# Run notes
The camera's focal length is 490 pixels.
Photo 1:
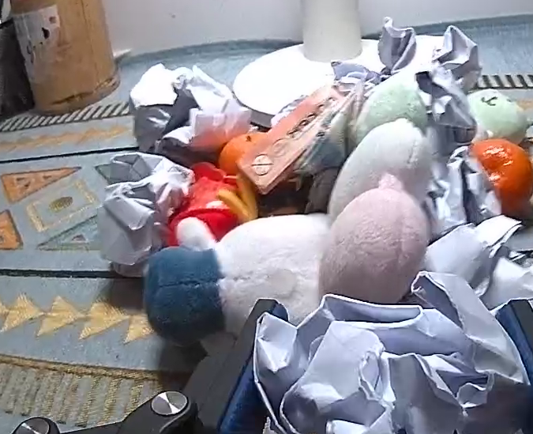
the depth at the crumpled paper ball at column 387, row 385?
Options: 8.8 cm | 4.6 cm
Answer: 8.8 cm
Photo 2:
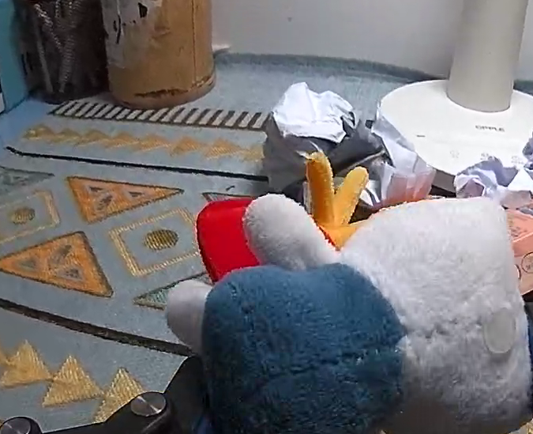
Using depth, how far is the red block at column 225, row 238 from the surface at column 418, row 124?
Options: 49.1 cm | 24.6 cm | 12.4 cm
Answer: 24.6 cm
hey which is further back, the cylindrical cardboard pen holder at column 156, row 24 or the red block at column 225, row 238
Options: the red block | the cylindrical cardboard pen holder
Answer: the cylindrical cardboard pen holder
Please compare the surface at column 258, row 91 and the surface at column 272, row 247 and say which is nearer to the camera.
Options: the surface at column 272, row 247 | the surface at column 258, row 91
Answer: the surface at column 272, row 247
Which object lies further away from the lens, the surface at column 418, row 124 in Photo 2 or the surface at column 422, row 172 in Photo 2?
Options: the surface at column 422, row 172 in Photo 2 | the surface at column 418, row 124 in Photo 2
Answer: the surface at column 418, row 124 in Photo 2
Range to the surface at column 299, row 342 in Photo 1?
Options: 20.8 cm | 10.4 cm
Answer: 10.4 cm
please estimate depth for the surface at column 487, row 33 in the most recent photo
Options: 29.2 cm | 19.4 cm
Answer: 29.2 cm
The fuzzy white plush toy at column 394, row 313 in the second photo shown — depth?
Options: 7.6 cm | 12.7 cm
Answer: 7.6 cm
